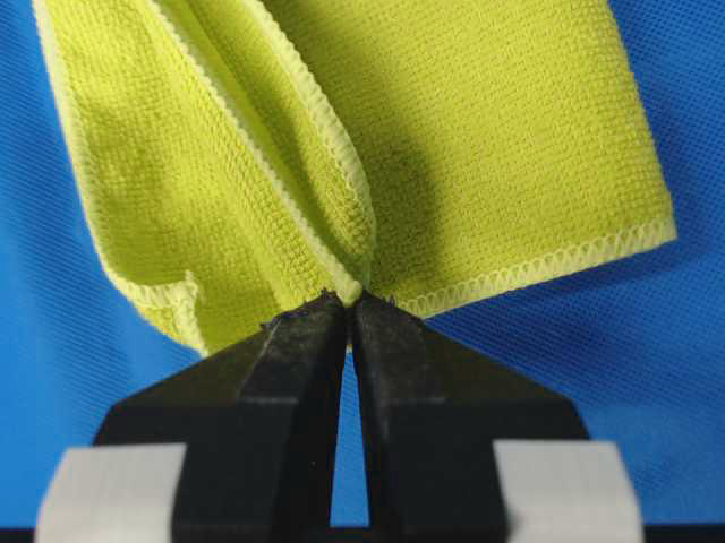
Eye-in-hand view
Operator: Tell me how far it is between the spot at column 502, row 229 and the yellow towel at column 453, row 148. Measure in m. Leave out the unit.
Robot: 0.023
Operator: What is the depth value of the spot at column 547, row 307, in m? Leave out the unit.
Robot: 0.192
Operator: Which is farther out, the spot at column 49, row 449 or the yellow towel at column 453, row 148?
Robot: spot at column 49, row 449
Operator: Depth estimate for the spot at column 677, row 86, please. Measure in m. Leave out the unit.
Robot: 0.187
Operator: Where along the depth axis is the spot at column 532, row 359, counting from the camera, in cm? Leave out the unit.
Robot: 19.4
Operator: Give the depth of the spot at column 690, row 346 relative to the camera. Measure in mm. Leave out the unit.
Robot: 185
